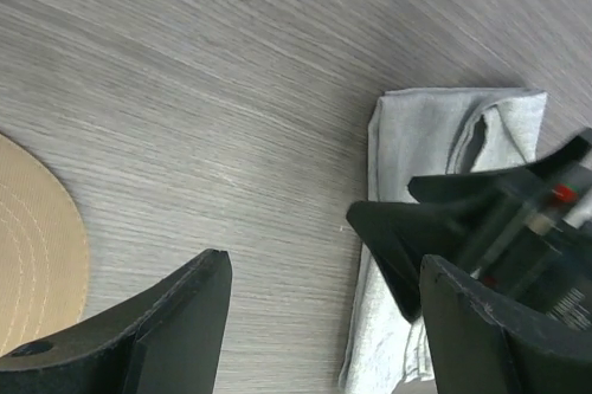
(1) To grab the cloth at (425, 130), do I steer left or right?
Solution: right
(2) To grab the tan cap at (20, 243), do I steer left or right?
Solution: left
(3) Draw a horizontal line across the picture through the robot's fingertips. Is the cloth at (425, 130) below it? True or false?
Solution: False.
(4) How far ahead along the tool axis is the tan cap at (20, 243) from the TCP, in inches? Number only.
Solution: 1.2
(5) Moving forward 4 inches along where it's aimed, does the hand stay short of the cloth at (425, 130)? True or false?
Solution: True.
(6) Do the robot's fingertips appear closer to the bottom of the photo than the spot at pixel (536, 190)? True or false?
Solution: True.
